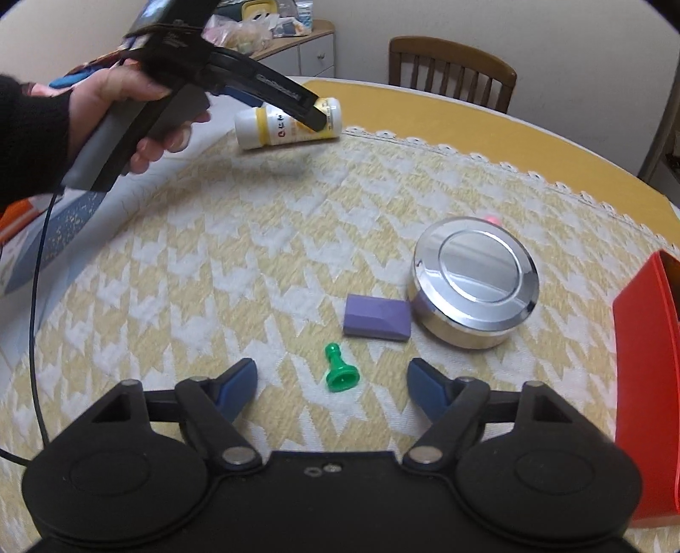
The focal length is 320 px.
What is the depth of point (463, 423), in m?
0.069
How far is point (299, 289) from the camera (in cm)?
19.6
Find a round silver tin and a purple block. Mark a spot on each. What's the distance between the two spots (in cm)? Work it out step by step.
Round silver tin: at (472, 280), depth: about 15.5 cm
Purple block: at (376, 317), depth: about 16.7 cm
Difference across the image: about 5.4 cm
Depth difference = 16.7 - 15.5 = 1.2 cm
Total distance = sqrt(difference across the image^2 + depth difference^2) = sqrt(5.4^2 + 1.2^2) = 5.5 cm
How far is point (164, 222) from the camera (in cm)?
24.1
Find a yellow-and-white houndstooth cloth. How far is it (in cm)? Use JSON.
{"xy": [238, 264], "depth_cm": 21.0}
